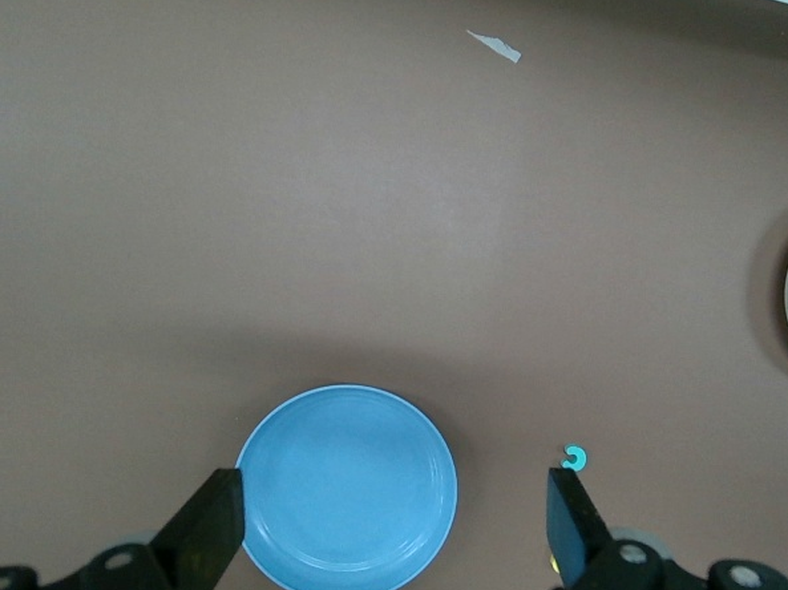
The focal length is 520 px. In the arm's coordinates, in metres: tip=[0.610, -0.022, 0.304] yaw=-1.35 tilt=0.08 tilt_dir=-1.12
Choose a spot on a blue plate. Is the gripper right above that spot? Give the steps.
Blue plate: at (350, 479)
Spot straight below the gripper: (392, 329)
Gap right in the picture ≈ -0.042 m
Gap up in the picture ≈ -0.137 m
Picture right, in the arm's axes = (cos(yaw), sin(yaw)) = (cos(-1.35), sin(-1.35)) = (0.219, -0.976)
Picture up, in the arm's axes = (-sin(yaw), cos(yaw)) = (0.976, 0.219)
Move = gap right × picture right + gap up × picture up = -0.042 × (0.219, -0.976) + (-0.137) × (0.976, 0.219) = (-0.143, 0.011) m
Goal = tip + move = (0.610, -0.022) + (-0.143, 0.011) = (0.467, -0.011) m
Length of the move = √((-0.143)² + 0.011²) = 0.143 m
Lined up (within 0.02 m)? 0.143 ≥ 0.02, so no
